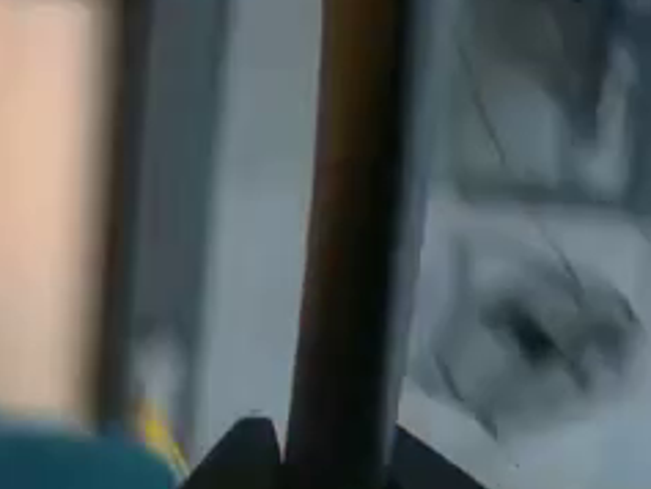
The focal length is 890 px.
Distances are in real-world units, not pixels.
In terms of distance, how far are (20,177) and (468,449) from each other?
278.5 cm

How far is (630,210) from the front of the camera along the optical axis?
104.16 inches

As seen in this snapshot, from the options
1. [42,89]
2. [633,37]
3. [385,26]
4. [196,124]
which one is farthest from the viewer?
[633,37]

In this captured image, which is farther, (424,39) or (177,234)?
(177,234)

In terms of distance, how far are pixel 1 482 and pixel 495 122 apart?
2.53 m

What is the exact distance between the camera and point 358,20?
0.256ft

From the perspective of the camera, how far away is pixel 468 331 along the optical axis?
2.67 metres

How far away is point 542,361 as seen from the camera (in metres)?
2.60

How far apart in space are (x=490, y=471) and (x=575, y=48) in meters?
1.47

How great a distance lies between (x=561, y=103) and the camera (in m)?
2.64

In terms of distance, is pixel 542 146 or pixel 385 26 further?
pixel 542 146

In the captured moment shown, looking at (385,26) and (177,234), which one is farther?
(177,234)

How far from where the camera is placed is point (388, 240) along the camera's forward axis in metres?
0.08

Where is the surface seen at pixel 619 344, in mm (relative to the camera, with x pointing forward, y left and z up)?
(2580, -825, -288)

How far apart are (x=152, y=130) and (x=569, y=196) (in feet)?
7.85

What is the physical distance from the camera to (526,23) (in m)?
2.63

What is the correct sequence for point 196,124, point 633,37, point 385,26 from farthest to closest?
1. point 633,37
2. point 196,124
3. point 385,26

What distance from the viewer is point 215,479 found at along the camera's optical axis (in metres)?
0.08

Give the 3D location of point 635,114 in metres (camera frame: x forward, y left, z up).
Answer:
(2.563, -0.850, 0.355)

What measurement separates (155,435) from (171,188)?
0.14 metres

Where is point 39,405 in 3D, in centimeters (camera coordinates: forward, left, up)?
(42.7, 14.2, -8.0)

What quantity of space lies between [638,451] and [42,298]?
11.800 feet

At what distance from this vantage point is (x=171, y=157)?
1.503 feet
